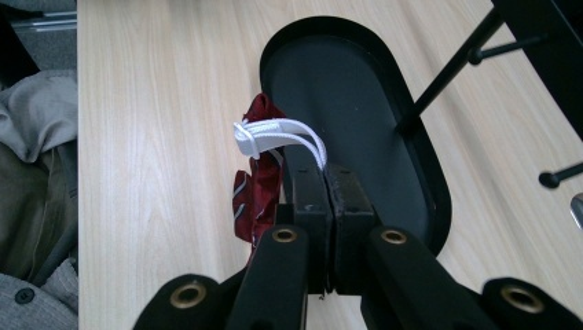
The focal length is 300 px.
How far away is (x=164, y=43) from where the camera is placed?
1.179 ft

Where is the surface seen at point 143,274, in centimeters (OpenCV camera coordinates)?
(-13.4, 10.0, 27.0)

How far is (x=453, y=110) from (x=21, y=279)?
1.703 ft

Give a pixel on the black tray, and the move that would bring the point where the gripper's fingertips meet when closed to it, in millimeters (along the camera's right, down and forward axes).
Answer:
(418, 161), offset (129, -10, 210)

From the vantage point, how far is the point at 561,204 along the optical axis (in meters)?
0.325

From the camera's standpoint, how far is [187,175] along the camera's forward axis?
1.001 ft

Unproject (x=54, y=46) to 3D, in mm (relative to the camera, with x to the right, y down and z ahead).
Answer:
(-903, -453, 1131)

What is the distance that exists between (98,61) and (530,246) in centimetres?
51.4

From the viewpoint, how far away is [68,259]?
338 millimetres

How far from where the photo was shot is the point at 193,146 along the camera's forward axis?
31.6 cm

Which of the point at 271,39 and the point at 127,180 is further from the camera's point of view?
the point at 271,39

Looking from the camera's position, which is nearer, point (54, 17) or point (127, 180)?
point (127, 180)

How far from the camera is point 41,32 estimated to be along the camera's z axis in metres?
1.146

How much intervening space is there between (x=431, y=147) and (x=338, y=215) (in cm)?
25.8

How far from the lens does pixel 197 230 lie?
28.7 cm

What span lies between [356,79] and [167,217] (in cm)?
26.0

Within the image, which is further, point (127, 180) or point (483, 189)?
point (483, 189)

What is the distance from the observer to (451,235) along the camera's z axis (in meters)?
0.303
